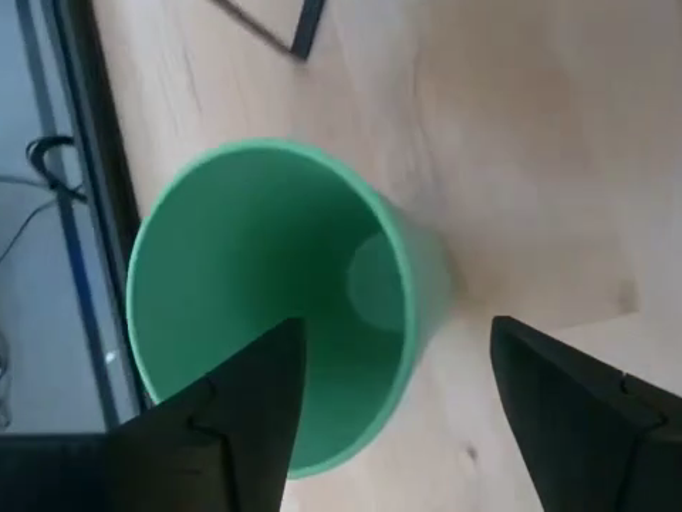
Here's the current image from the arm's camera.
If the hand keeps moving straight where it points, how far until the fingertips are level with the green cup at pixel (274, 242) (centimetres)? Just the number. 6.6
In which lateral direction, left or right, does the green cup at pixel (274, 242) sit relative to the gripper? left
